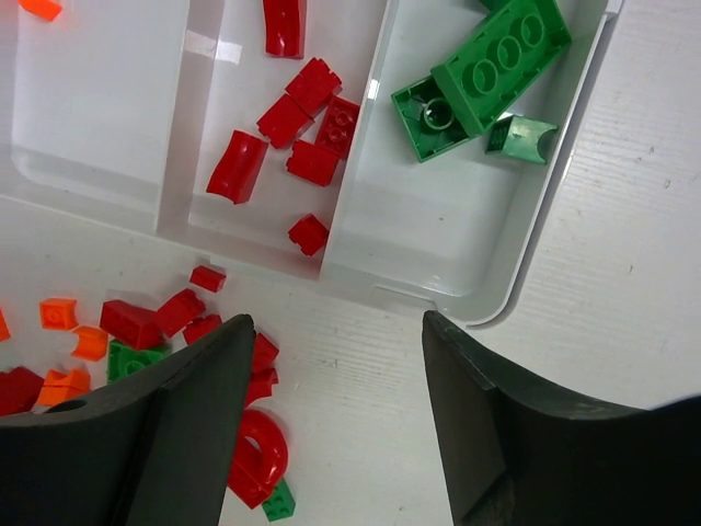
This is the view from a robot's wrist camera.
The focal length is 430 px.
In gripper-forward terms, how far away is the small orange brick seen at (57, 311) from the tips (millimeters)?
The small orange brick seen at (57, 311): 55 mm.
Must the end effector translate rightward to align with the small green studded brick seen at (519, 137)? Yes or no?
yes
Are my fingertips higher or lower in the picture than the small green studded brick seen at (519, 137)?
In the picture, the fingertips appear lower than the small green studded brick seen at (519, 137).
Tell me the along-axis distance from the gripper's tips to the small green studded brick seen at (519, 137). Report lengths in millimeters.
I'd say 70 mm.
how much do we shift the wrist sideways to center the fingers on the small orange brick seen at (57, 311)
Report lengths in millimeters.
161 mm to the left, approximately.
